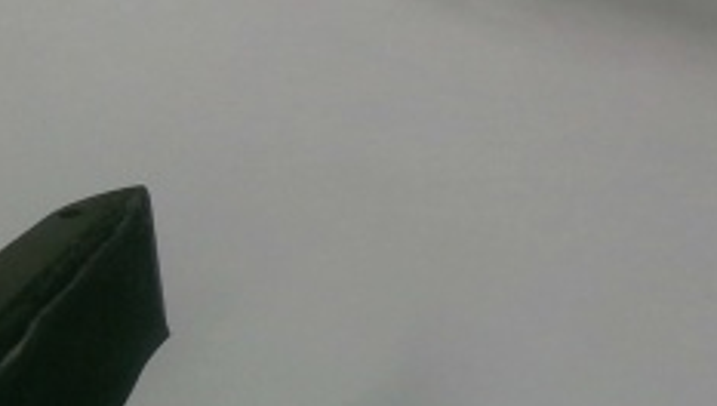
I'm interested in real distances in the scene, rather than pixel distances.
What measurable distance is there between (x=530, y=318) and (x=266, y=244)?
89 millimetres

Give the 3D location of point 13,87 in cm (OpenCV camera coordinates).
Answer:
(-14.7, -5.0, 29.3)

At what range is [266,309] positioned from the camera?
0.671 ft

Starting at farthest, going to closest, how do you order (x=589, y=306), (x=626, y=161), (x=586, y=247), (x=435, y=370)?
(x=626, y=161) > (x=586, y=247) > (x=589, y=306) > (x=435, y=370)

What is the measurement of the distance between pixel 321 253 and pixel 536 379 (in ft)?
0.261

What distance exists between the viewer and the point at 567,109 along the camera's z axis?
312 mm

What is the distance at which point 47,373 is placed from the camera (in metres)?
0.070

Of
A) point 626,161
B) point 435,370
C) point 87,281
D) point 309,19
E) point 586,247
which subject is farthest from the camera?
point 309,19

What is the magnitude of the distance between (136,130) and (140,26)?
0.326 feet

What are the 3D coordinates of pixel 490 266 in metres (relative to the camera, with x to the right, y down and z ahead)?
(0.045, 0.021, 0.226)

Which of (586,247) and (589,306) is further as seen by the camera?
(586,247)

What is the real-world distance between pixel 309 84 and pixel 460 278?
0.136 m

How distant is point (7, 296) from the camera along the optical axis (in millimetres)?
68

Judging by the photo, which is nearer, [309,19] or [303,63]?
[303,63]

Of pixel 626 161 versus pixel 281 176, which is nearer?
pixel 281 176

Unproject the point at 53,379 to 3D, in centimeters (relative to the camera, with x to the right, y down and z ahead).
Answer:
(-3.1, 1.8, 7.1)

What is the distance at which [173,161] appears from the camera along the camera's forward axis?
10.21 inches

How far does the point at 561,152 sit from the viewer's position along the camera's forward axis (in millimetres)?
283

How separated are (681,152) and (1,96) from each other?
29.5 cm

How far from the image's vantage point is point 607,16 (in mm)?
407

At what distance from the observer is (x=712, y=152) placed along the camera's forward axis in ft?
0.957

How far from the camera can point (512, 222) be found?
24.4 centimetres

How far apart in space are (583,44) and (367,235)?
21.2cm
